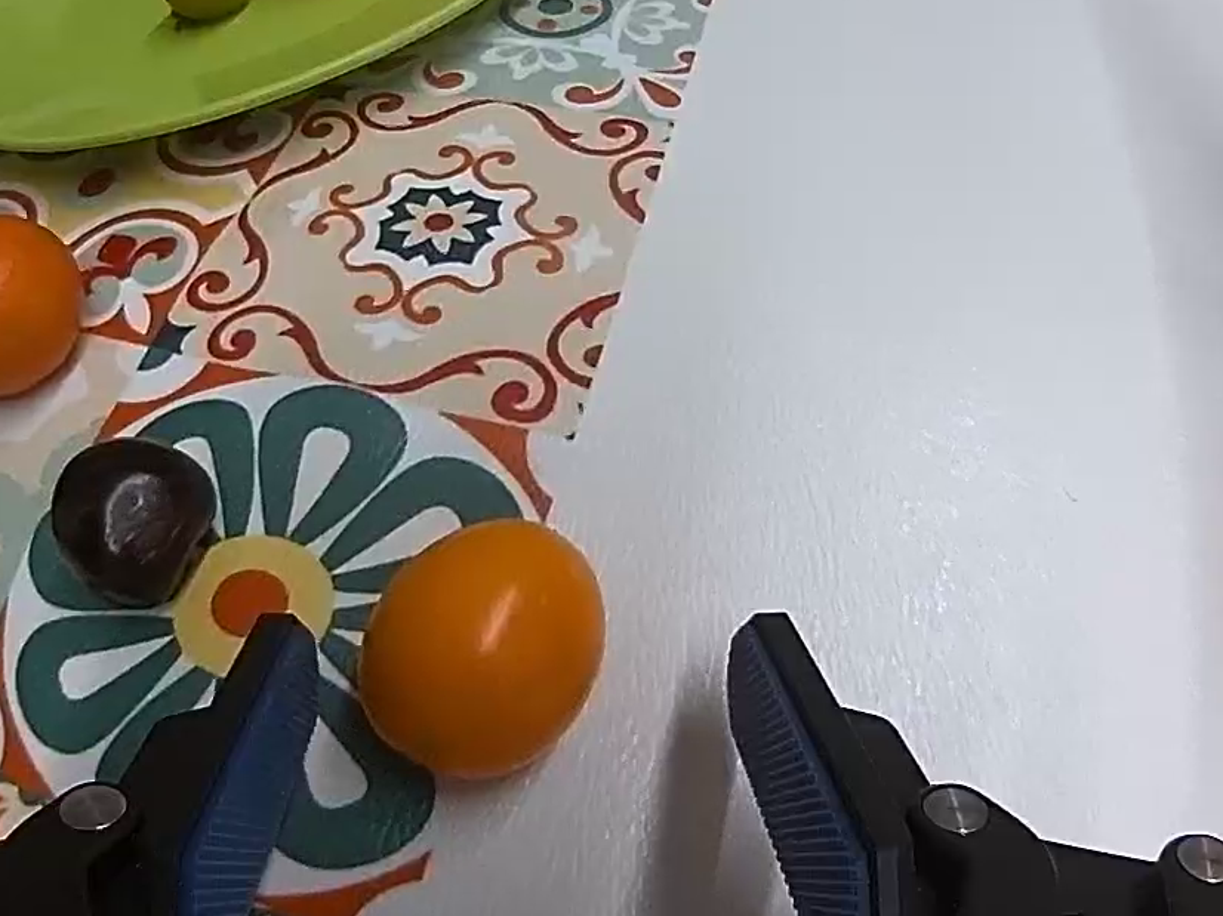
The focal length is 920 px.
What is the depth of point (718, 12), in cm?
23.9
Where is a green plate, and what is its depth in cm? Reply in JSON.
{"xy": [67, 77], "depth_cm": 24.1}
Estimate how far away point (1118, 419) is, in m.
0.15
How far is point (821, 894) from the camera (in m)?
0.08
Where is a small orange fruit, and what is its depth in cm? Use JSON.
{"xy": [481, 645], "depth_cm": 11.2}
